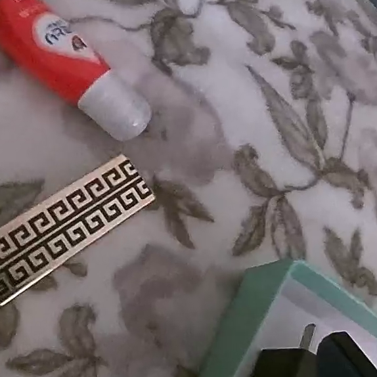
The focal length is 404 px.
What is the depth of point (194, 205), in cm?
15.9
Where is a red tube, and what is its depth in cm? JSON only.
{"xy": [52, 45], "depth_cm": 13.1}
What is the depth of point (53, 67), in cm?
13.2
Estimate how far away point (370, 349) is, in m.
0.169
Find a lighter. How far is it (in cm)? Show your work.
Location: (40, 240)
Edge pixels: (22, 214), (58, 266)
Size in pixels = √((58 − 22)² + (266 − 214)²) = 63 px
Physical size ≈ 2.1 cm
Depth = focal length × physical size / size in pixels = 404 × 2.1 / 63 = 13.5 cm
